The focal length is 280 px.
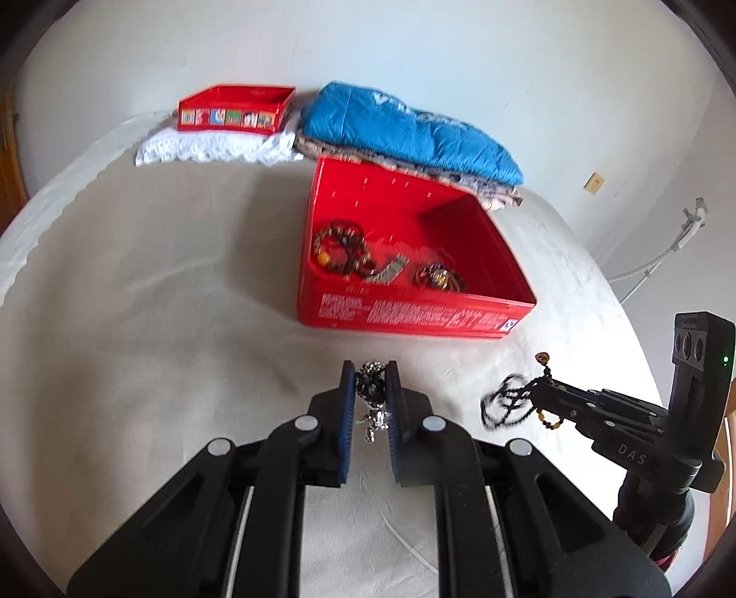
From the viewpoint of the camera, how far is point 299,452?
0.213ft

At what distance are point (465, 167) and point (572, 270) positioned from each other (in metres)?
0.344

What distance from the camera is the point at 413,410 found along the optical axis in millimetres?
83

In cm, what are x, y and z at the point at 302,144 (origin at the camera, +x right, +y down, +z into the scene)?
(-12.6, -30.0, 46.5)

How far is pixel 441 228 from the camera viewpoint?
438 millimetres

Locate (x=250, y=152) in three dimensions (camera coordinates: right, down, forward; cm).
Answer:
(-20.9, -26.2, 41.3)

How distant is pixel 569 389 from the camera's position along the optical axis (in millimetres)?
166

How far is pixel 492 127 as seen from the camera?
681 mm

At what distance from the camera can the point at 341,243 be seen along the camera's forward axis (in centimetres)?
33.8

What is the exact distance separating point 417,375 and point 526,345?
0.177 m

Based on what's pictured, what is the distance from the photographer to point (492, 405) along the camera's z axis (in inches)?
10.19

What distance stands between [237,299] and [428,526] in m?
0.264

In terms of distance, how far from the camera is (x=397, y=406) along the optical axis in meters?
0.085

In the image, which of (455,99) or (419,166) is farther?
(455,99)

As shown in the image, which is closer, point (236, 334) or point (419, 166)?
point (236, 334)

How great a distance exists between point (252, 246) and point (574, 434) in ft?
1.507

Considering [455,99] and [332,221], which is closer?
[332,221]

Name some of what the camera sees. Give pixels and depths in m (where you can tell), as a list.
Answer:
- silver chain (374, 405)
- bed (161, 345): 0.197 m
- red lid (235, 108): 0.402 m
